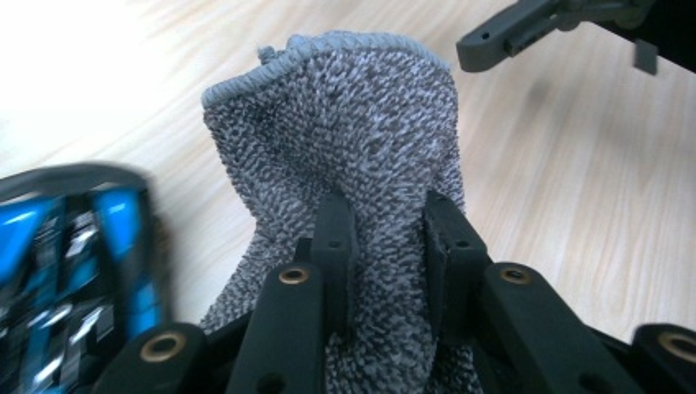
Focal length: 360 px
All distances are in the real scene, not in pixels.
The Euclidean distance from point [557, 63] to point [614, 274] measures 0.190 meters.
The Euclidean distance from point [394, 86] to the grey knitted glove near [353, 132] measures 0.015 meters.
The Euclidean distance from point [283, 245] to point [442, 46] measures 0.250 meters.
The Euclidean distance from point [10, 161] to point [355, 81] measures 0.195 meters.
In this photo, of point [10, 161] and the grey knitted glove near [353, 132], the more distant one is point [10, 161].
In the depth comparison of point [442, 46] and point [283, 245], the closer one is point [283, 245].
